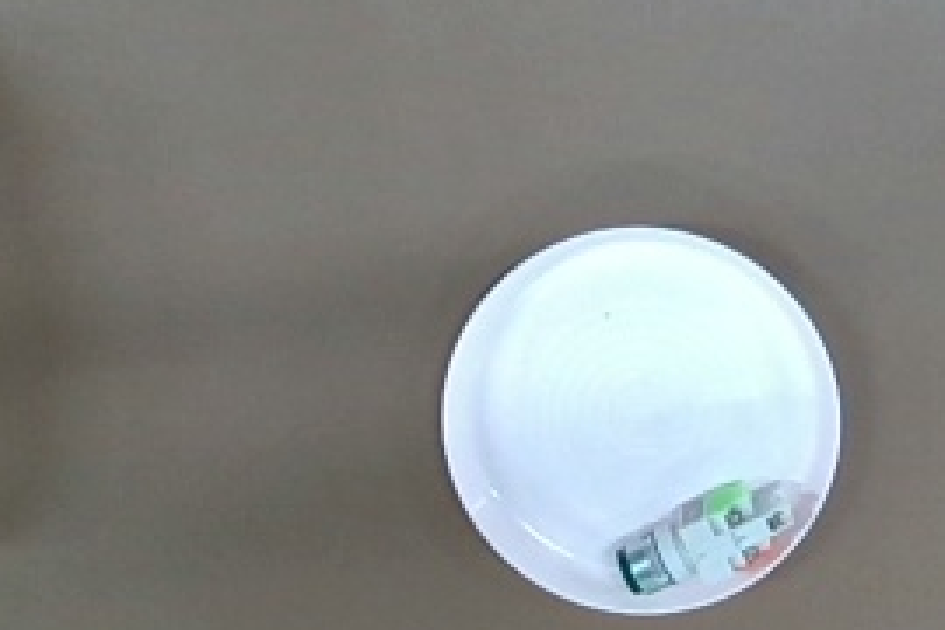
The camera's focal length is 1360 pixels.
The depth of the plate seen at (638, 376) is 25.1 in.
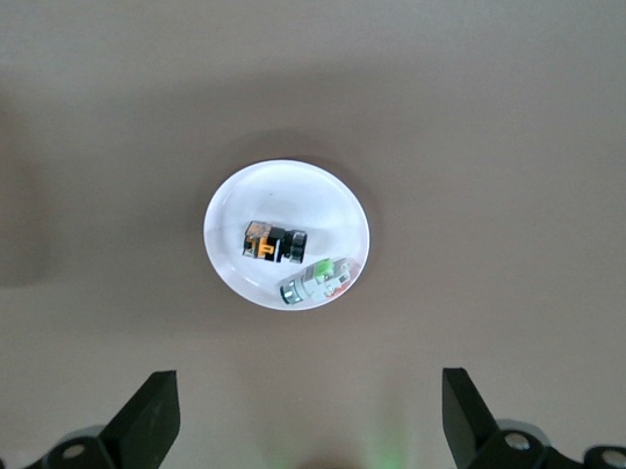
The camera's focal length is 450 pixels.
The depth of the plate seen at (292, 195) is 19.5 in.
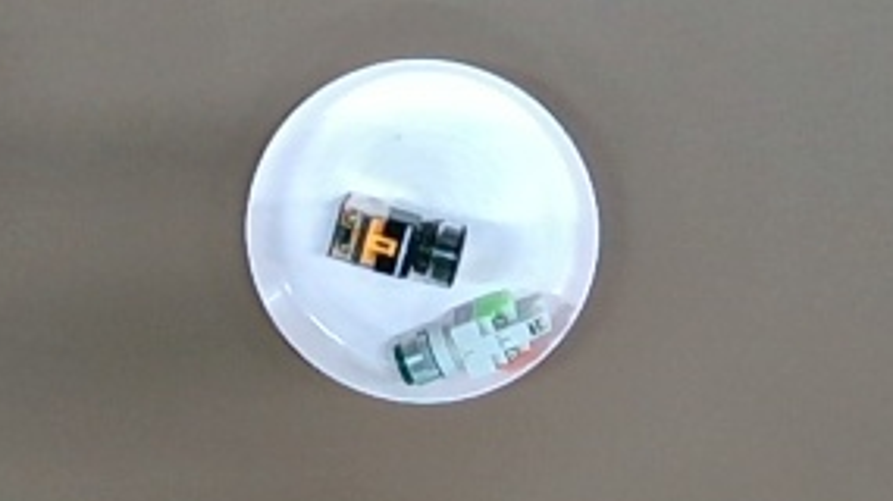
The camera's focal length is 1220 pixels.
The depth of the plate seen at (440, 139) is 25.2 in.
